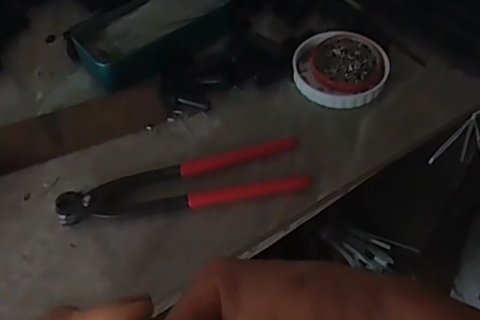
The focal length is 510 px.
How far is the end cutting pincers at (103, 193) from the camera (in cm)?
41.0
